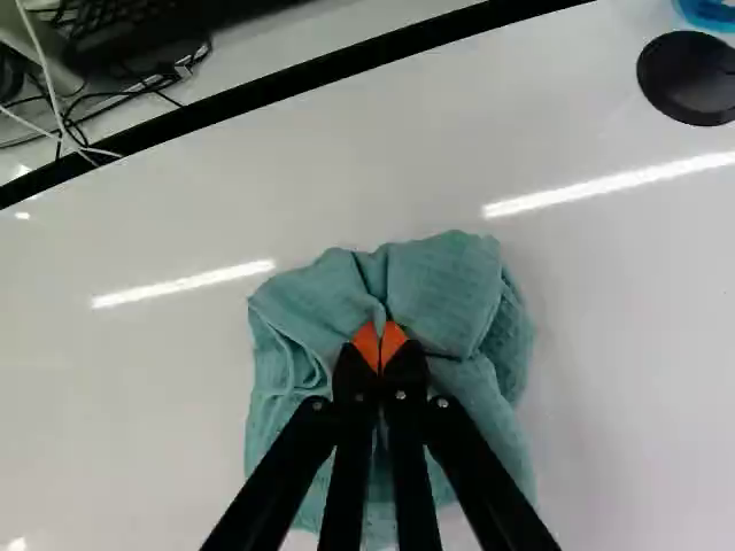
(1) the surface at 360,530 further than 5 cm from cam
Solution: yes
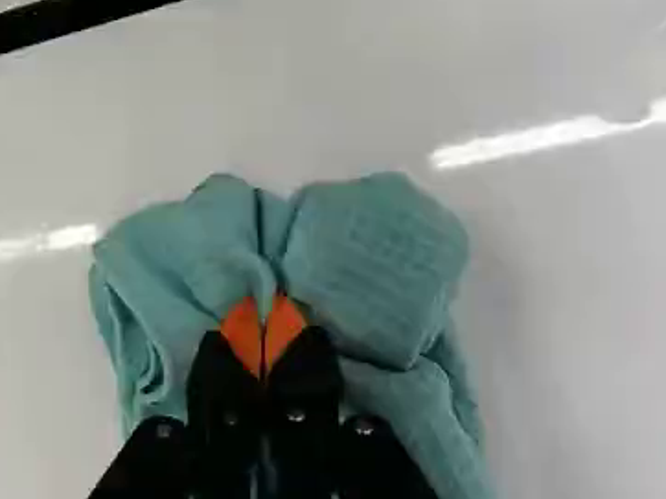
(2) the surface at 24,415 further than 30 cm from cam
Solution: no
